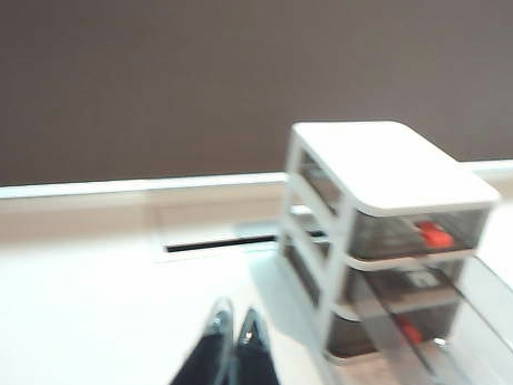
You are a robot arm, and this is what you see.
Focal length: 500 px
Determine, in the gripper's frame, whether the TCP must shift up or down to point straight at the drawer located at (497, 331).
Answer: Down.
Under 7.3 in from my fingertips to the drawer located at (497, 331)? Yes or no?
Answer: No.
